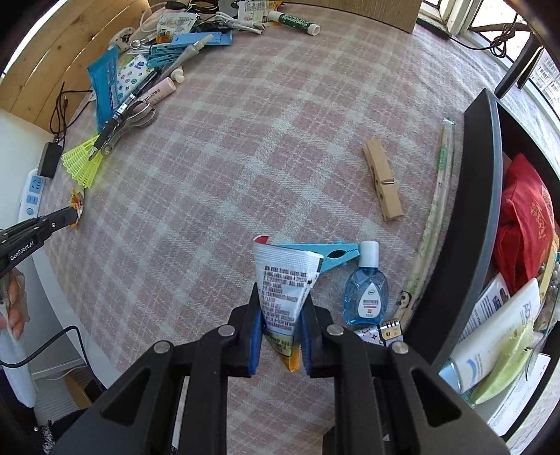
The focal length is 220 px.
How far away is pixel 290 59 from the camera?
166 millimetres

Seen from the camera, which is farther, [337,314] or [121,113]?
[121,113]

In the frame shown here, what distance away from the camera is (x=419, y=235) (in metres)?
0.135

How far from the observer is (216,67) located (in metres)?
0.179

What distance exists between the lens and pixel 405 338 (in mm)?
124

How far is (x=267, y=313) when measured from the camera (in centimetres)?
9.4

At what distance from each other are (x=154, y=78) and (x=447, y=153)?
315mm

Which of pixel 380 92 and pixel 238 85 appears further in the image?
pixel 238 85

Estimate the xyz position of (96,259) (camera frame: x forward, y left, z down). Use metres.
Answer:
(0.176, 0.209, 0.030)

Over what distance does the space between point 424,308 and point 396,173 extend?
0.332 feet

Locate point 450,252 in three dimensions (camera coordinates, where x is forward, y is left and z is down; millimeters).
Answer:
(117, -120, 13)

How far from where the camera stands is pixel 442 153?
13.5 centimetres

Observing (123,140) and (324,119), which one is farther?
(123,140)

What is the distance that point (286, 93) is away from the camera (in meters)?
0.162

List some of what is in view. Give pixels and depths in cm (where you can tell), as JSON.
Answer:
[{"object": "black bin", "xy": [479, 196]}, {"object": "wooden clothespin", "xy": [383, 179], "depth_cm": 13.2}]

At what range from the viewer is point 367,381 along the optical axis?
0.165 feet

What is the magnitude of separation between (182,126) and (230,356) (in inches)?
7.72

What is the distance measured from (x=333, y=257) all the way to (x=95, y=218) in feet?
0.841
